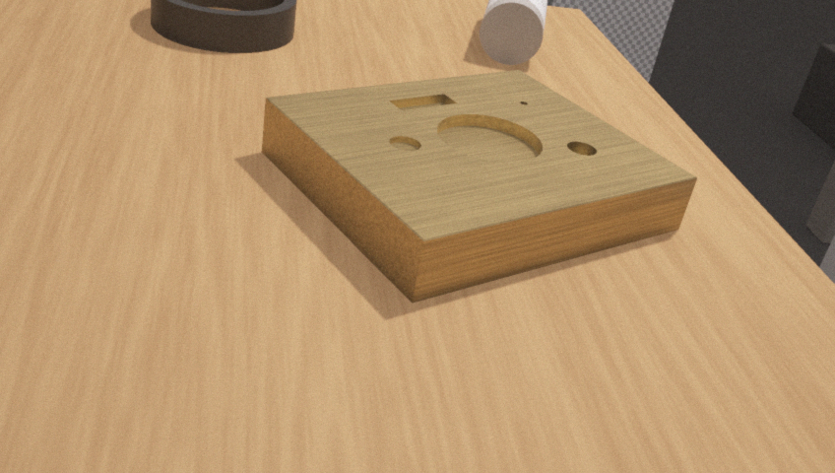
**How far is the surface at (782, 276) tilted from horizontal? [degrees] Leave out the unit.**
0

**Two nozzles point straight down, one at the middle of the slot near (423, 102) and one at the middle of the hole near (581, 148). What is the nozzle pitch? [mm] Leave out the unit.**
83

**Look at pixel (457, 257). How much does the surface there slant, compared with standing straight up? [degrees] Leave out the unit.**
0

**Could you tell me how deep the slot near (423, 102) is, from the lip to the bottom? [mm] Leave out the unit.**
5

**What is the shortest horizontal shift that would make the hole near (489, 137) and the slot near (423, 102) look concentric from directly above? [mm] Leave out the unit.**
45

